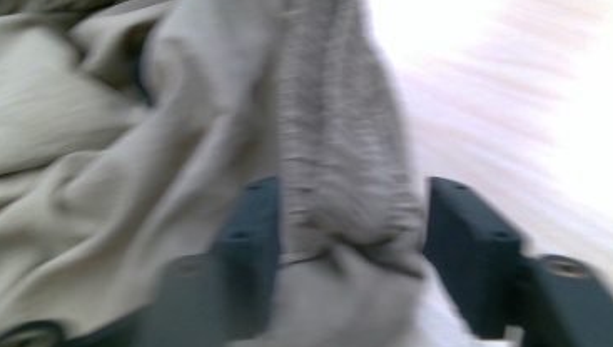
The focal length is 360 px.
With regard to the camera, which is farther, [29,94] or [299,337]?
[29,94]

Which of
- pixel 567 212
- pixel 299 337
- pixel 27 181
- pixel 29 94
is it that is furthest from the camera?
pixel 29 94

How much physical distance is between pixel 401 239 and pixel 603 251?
0.078 meters

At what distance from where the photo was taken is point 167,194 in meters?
0.155

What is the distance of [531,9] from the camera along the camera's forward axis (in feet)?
0.731

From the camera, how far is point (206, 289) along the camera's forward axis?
2.42 inches

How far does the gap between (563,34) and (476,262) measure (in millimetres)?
205

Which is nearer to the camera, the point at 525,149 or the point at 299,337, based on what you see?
the point at 299,337

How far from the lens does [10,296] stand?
145mm

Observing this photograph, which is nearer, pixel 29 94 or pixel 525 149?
pixel 525 149

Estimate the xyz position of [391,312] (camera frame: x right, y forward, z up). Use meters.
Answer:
(0.028, 0.118, -0.046)

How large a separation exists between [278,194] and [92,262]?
99 millimetres

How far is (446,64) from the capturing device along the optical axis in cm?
19.9

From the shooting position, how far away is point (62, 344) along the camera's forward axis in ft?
0.184

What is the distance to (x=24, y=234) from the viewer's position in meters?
0.158

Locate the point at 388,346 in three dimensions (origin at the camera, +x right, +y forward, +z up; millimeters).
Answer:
(27, 115, -56)

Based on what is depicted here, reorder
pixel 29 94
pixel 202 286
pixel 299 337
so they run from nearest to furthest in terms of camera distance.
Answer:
pixel 202 286 < pixel 299 337 < pixel 29 94

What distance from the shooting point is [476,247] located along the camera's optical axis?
7.1cm

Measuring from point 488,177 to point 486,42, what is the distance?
0.096 meters

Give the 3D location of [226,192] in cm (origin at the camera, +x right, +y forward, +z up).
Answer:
(-3.5, 16.2, -0.9)

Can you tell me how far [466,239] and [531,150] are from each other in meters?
0.114

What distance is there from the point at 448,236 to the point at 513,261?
1.9cm

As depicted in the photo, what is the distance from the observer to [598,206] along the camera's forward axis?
14.4 cm
